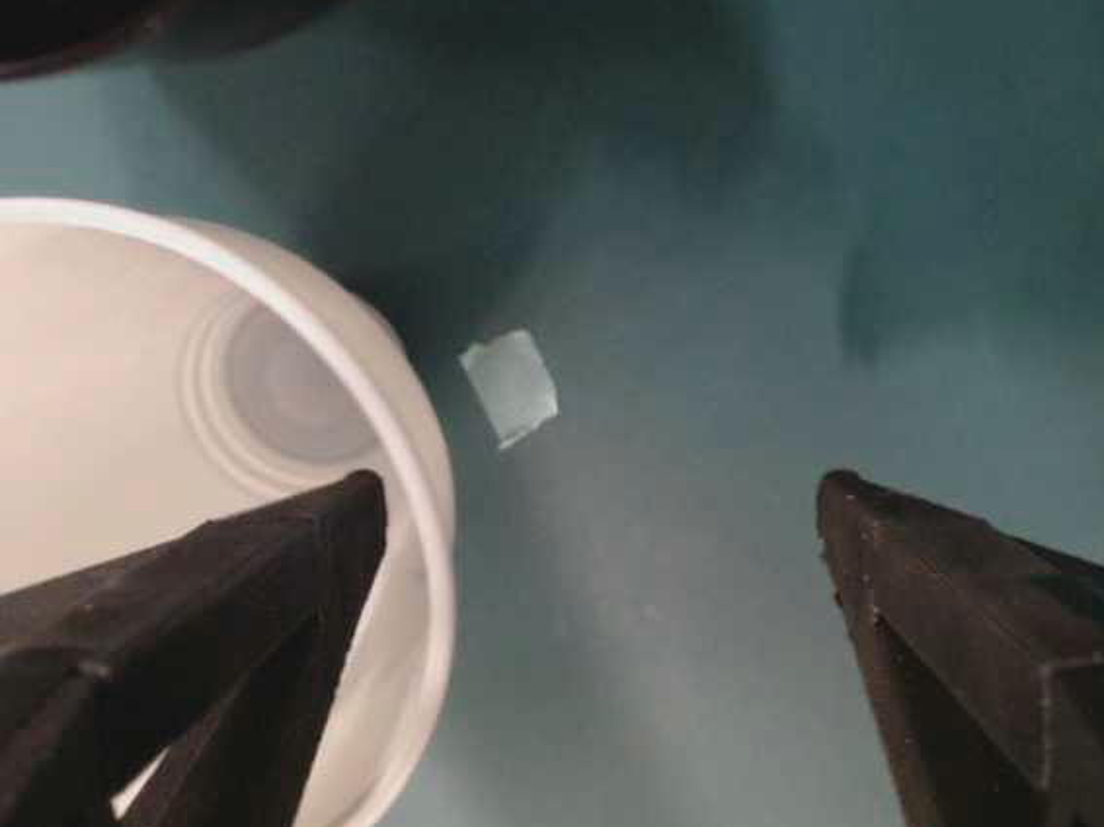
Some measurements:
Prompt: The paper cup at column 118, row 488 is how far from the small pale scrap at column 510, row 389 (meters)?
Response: 0.06

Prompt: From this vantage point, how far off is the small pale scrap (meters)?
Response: 0.19

